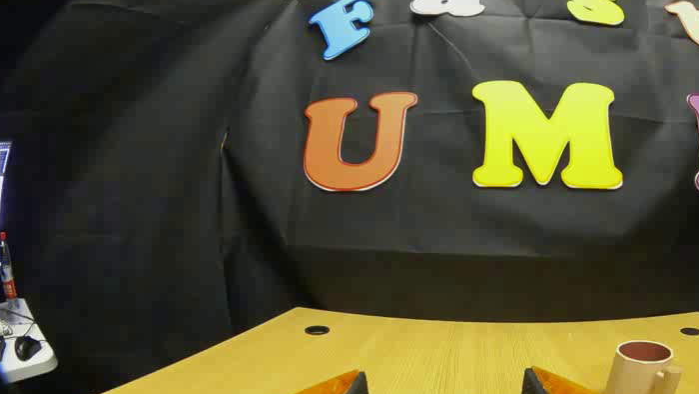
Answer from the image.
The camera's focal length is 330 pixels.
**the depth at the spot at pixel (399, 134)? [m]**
about 0.726 m

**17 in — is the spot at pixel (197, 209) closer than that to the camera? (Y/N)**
N

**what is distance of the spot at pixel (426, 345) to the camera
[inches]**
about 19.4 in

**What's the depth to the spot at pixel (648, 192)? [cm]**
about 47.7 cm

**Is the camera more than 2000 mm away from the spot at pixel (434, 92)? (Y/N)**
N

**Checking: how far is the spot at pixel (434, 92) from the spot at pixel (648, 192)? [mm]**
about 575 mm

